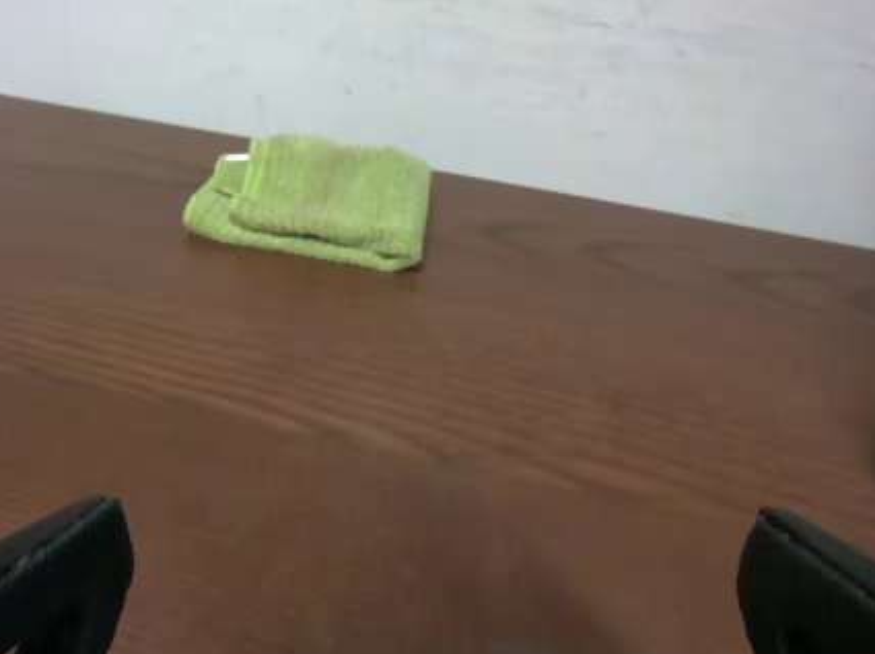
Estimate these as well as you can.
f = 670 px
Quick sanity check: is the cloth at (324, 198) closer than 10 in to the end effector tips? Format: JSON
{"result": false}

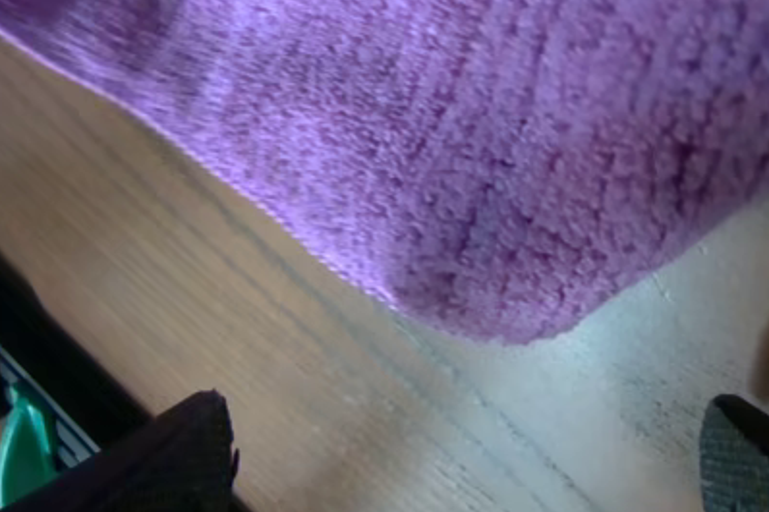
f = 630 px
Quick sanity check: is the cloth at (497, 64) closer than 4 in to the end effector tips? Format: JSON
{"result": true}

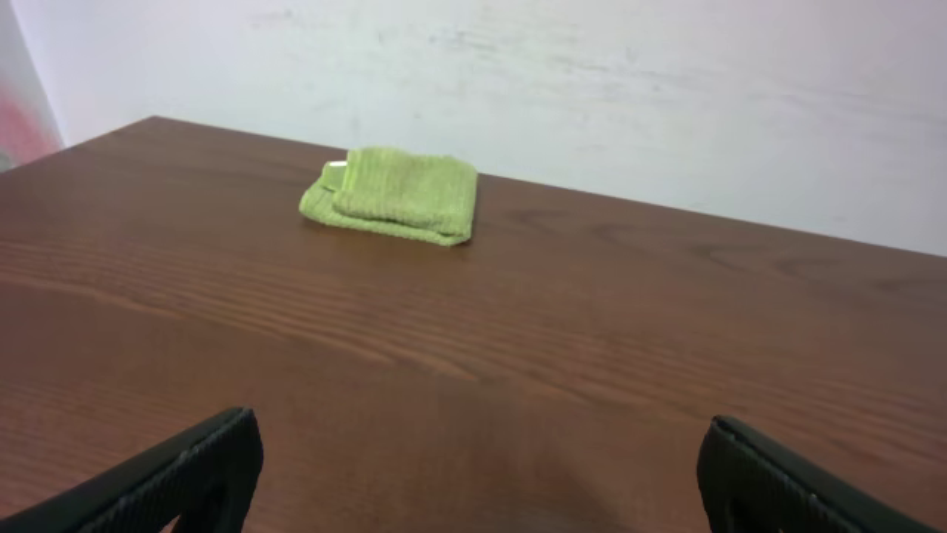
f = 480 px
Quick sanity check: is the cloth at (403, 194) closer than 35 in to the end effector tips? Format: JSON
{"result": true}

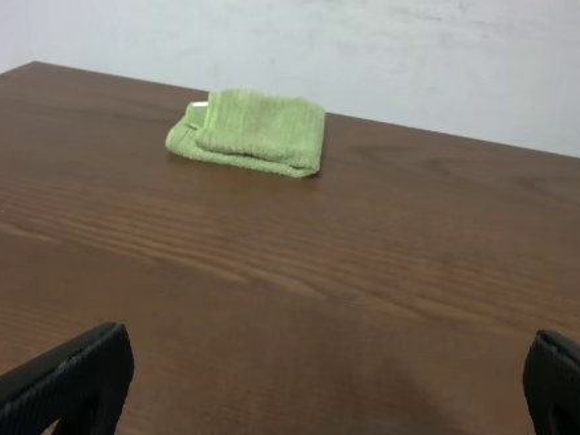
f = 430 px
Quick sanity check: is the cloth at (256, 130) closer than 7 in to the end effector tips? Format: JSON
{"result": false}

